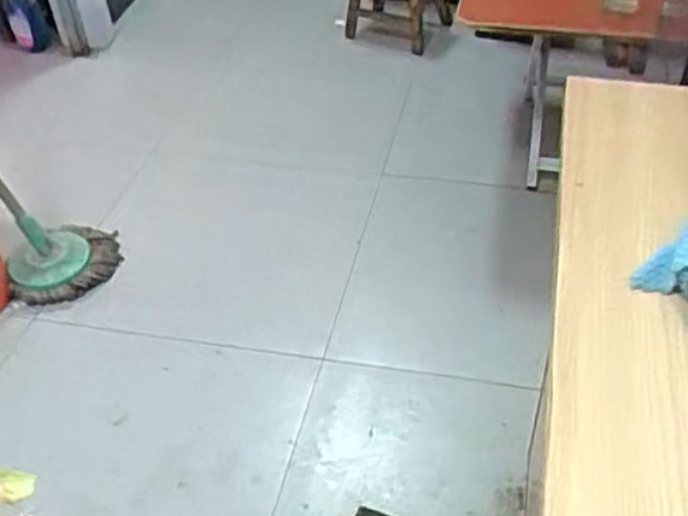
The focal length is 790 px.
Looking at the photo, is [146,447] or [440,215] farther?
[440,215]

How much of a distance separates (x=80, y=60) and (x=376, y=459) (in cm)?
160.4

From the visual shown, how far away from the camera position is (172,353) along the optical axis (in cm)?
152.6

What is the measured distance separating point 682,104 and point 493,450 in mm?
776

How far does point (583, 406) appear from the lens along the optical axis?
50.0 cm

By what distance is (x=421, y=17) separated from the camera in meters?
2.555

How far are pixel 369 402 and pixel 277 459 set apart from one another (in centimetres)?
19.5

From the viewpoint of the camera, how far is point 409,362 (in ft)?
4.995

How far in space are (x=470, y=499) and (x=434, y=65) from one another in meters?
1.615

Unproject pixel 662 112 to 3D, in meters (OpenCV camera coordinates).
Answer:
(0.298, -0.136, 0.726)

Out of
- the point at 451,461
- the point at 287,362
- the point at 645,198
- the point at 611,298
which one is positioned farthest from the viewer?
the point at 287,362

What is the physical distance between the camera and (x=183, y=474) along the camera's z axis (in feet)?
4.450

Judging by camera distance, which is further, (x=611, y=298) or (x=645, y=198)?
(x=645, y=198)

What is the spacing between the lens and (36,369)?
1539mm

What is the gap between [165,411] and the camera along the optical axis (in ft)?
4.745

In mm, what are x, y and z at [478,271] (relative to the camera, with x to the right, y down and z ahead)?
(298, 31, 1729)

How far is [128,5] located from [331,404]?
5.015 feet

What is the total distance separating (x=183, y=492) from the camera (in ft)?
4.387

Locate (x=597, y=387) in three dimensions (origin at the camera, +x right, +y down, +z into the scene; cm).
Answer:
(16.7, 8.6, 51.2)

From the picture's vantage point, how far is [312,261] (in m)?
2.026

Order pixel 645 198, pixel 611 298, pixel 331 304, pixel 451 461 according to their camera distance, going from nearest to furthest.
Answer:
pixel 611 298 → pixel 645 198 → pixel 451 461 → pixel 331 304

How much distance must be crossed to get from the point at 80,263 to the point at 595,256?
1.268 m

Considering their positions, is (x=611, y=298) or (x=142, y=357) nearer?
(x=611, y=298)
